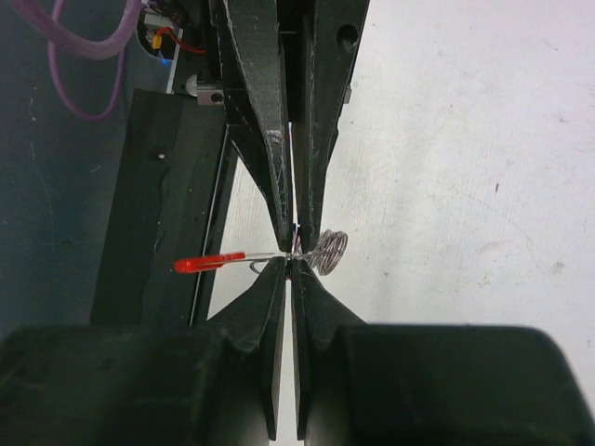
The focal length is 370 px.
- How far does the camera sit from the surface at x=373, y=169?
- ~0.489 metres
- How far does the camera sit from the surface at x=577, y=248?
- ~0.472 metres
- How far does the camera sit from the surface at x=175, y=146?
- ~0.499 metres
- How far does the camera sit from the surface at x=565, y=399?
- ~0.030 metres
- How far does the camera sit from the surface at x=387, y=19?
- ~0.497 metres
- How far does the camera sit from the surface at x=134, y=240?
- ~0.497 metres
